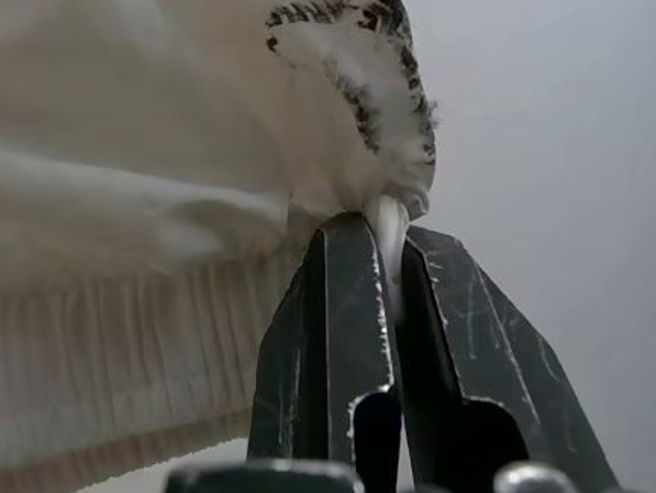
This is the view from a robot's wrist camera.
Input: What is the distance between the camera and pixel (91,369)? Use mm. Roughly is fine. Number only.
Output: 105
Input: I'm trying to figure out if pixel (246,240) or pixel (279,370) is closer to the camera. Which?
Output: pixel (279,370)
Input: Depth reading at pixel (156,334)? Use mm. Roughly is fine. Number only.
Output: 105
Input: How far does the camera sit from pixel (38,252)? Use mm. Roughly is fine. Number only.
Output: 104
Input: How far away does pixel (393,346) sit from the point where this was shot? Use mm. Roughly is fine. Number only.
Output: 66
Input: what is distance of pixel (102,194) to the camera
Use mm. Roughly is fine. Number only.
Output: 98
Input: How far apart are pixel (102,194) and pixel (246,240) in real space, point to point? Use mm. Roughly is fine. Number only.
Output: 25
